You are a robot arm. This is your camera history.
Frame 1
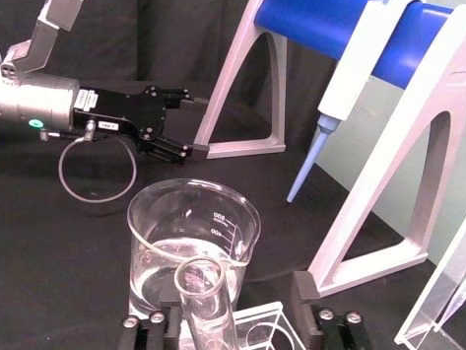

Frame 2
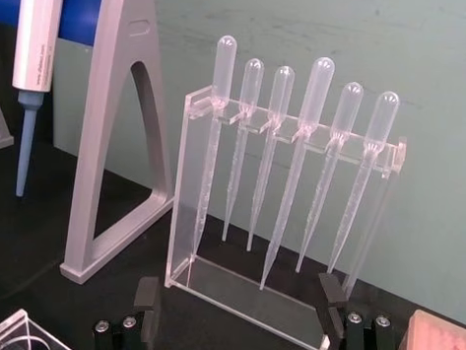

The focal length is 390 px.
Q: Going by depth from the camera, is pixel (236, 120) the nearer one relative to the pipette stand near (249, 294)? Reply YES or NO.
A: YES
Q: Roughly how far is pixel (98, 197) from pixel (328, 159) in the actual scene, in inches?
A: 7.8
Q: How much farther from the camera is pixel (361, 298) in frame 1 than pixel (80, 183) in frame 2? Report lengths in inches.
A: 3.0
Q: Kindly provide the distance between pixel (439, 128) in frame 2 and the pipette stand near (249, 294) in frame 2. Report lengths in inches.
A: 16.2
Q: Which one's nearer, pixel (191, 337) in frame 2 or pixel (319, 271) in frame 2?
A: pixel (191, 337) in frame 2
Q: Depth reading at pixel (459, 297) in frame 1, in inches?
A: 12.8
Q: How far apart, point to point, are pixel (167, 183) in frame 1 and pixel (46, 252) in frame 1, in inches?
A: 6.7
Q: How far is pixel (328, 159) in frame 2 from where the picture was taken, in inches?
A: 10.8
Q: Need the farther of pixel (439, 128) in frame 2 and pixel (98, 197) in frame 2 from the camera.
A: pixel (439, 128) in frame 2
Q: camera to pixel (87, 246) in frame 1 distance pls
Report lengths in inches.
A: 15.6
